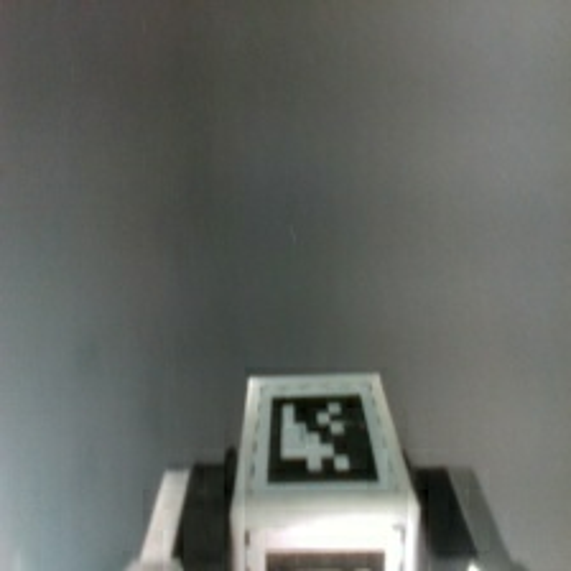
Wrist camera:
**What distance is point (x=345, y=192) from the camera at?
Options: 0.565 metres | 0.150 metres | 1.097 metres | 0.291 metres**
0.150 metres

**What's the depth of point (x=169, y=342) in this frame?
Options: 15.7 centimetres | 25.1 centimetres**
15.7 centimetres

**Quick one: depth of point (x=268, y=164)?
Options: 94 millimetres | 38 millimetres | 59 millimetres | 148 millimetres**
148 millimetres

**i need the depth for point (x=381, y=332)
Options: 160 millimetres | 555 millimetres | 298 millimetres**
160 millimetres

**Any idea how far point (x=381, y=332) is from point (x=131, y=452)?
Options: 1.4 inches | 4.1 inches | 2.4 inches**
4.1 inches

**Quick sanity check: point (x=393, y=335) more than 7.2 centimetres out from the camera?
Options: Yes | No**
Yes

